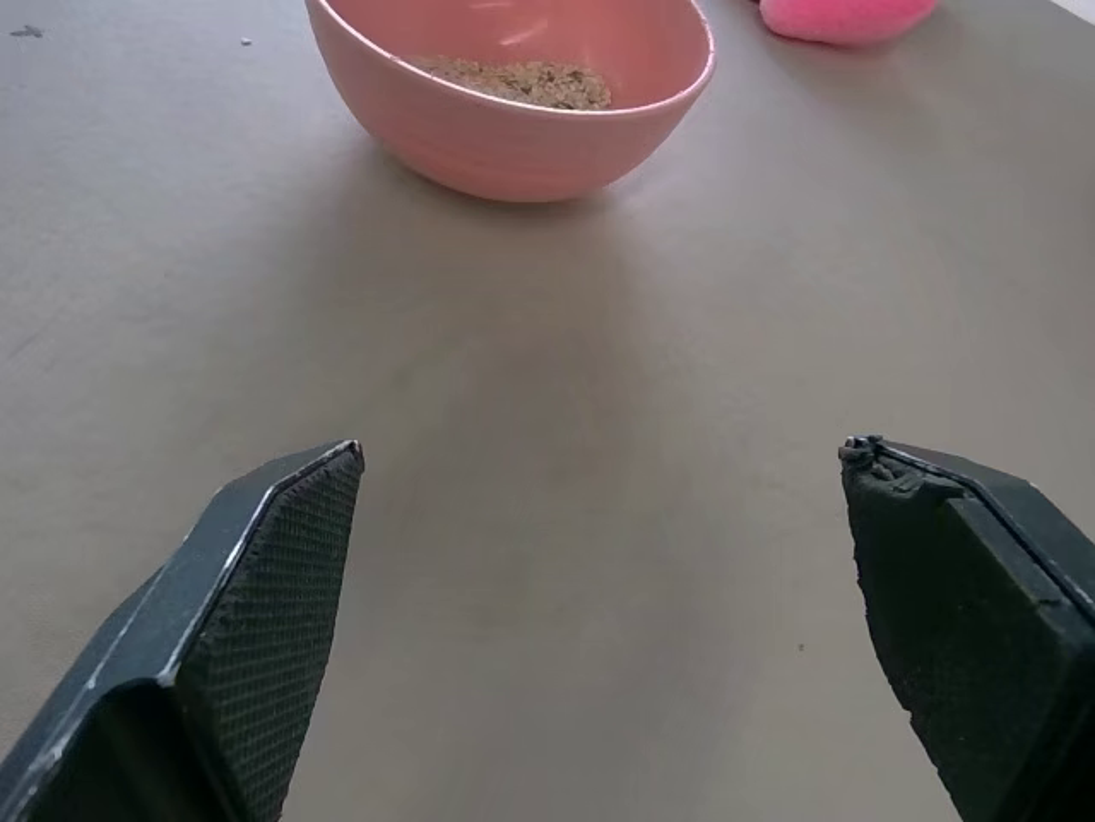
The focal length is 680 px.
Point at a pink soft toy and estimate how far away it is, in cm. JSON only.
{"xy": [834, 26], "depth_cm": 35.7}
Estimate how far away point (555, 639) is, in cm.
15.8
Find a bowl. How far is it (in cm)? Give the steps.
Position in the image: (476, 144)
Opposite edges: (344, 101), (695, 101)
Span in the image = 695 - 344 = 351 px
Physical span ≈ 10.7 cm
Depth = focal length * physical span / span in the image = 680 * 10.7 / 351 = 20.7 cm
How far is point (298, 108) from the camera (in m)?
0.236
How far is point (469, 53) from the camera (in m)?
0.260
